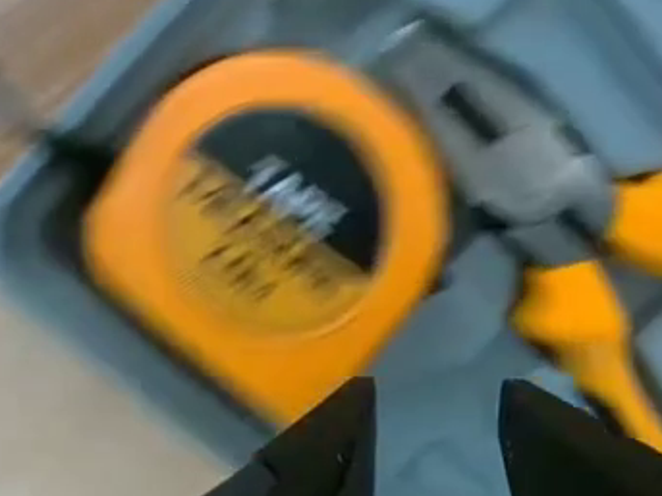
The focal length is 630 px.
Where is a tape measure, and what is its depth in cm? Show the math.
Position in the image: (265, 222)
Endpoints: (170, 346), (380, 92)
Size in the image = sqrt((380 - 170)^2 + (346 - 92)^2) = 330 px
Physical size ≈ 5.9 cm
Distance from the camera = focal length * physical size / size in the image = 630 * 5.9 / 330 = 11.3 cm
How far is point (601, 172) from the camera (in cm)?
13.0
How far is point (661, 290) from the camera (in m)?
0.14
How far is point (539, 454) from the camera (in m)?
0.09
